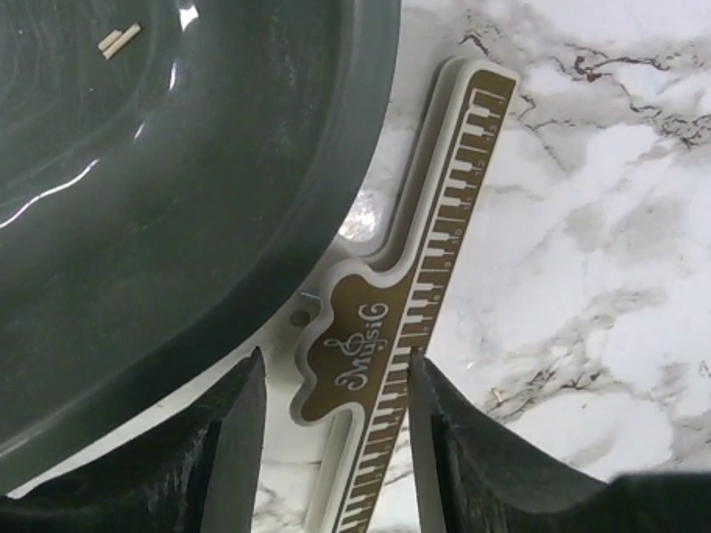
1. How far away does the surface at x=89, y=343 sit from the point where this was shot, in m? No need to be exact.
0.10 m
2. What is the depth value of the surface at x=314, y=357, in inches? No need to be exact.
6 in
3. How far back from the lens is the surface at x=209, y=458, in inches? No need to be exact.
4 in
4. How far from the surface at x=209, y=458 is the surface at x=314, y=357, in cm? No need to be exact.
6 cm
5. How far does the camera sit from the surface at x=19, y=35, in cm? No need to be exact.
12 cm
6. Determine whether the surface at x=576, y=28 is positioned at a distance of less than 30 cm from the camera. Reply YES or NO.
YES
